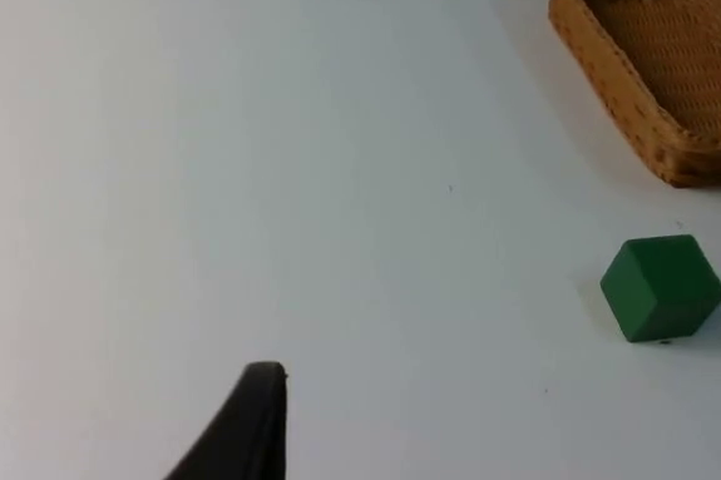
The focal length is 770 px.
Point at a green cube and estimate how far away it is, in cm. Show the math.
Position in the image: (661, 286)
Opposite edges: (655, 237), (666, 339)
Apparent size = √((666 − 655)² + (339 − 237)²) = 103 px
Real size ≈ 6.8 cm
Distance = focal length × real size ÷ apparent size = 770 × 6.8 ÷ 103 = 50.8 cm
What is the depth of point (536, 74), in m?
0.704
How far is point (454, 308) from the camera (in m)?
0.524
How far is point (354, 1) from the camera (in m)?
0.762
